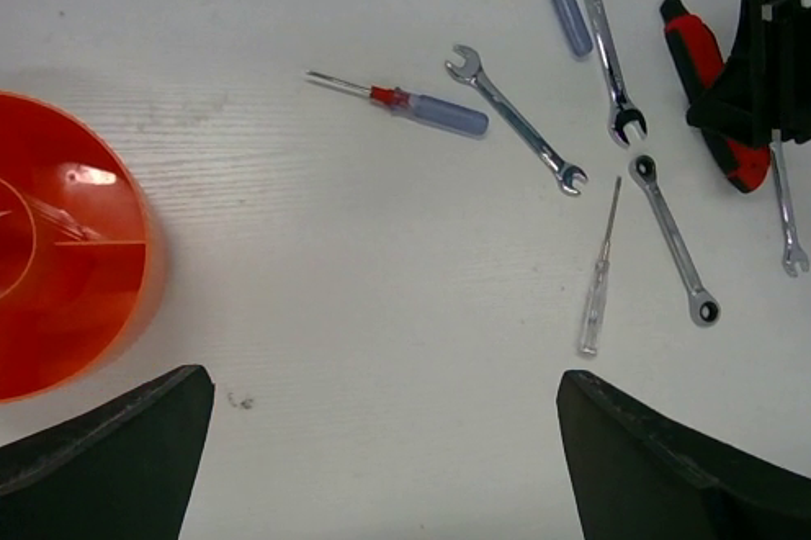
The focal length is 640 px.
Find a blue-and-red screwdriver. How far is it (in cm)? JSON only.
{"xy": [434, 110], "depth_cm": 43.2}
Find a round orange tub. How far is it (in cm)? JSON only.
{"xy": [30, 264], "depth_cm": 27.5}
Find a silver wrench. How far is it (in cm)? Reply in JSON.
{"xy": [470, 72], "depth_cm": 44.6}
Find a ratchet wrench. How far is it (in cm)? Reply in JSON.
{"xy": [627, 117], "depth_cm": 47.0}
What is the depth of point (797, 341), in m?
0.499
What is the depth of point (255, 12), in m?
0.419
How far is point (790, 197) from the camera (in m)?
0.504
